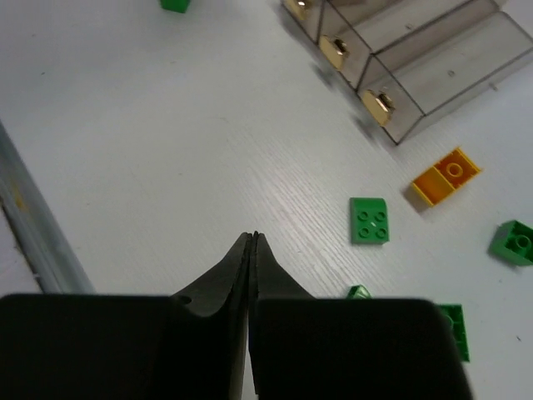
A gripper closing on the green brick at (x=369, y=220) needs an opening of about 3.4 centimeters.
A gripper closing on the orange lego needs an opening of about 3.1 centimeters.
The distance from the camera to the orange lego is 29.6 centimeters.
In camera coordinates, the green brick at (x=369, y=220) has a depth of 31.2 centimeters.
